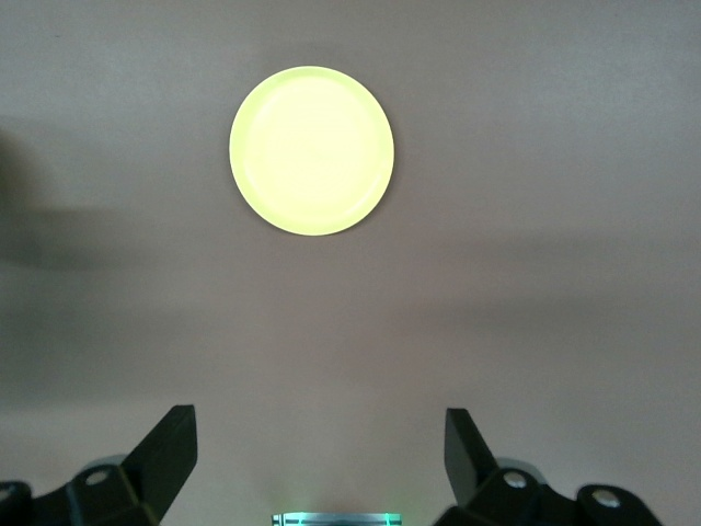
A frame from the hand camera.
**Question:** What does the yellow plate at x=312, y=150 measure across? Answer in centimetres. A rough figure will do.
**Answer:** Probably around 19 centimetres.

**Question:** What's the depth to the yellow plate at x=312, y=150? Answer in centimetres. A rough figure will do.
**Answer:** It's 49 centimetres away.

